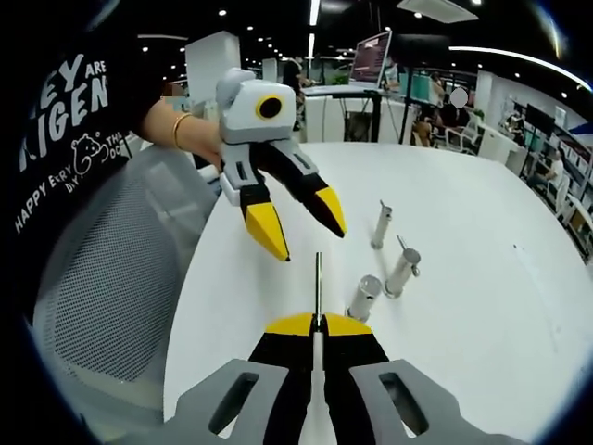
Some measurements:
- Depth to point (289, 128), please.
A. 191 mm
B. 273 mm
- A. 191 mm
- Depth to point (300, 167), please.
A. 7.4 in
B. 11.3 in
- A. 7.4 in
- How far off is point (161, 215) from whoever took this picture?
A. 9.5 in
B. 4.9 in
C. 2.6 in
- A. 9.5 in
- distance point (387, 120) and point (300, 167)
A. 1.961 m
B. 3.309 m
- A. 1.961 m
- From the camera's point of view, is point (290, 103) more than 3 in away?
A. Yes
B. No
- A. Yes
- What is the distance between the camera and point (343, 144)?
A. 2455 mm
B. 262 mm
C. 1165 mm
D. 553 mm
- D. 553 mm
